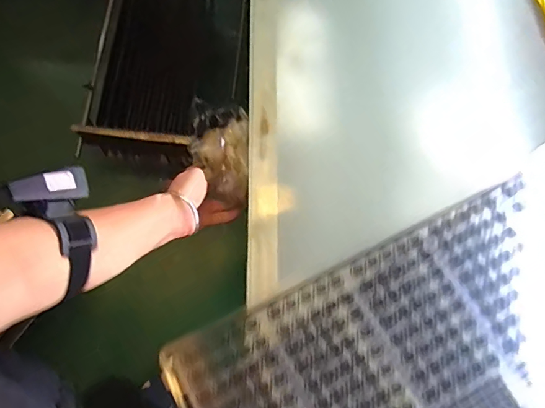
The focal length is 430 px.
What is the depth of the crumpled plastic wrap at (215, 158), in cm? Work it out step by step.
Opposite edges: (223, 106), (223, 203)
Actual size ≈ 13.0 cm
Size in pixels = 203 - 106 = 97 px
Depth = focal length × actual size / size in pixels = 430 × 13.0 / 97 = 57.6 cm
